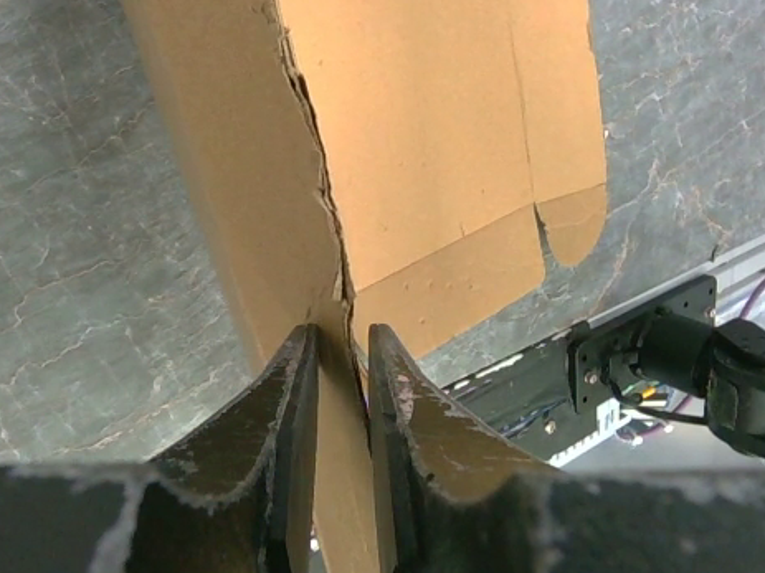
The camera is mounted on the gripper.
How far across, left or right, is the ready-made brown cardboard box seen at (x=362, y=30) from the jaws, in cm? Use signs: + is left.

-1.4

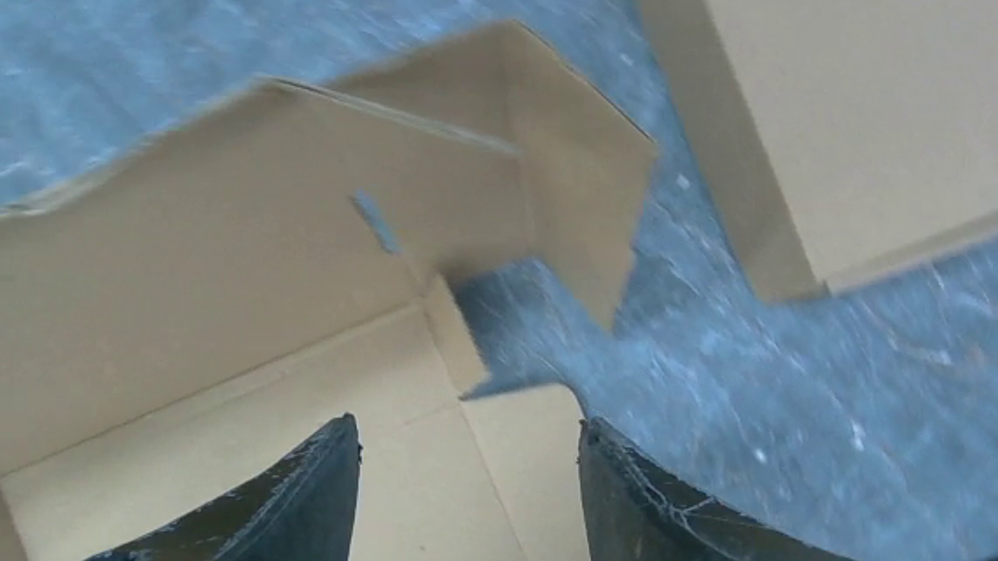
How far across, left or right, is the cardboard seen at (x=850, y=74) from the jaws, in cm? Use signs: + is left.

-16.9

